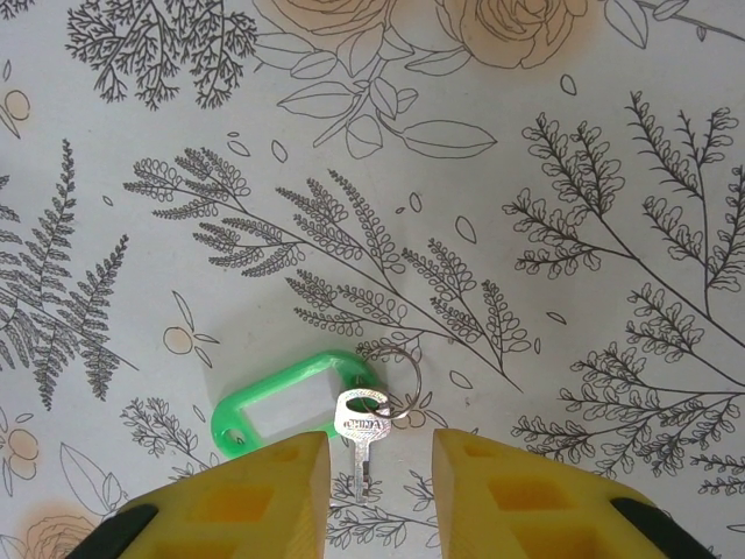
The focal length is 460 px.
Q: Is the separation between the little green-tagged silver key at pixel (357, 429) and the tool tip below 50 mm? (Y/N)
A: Y
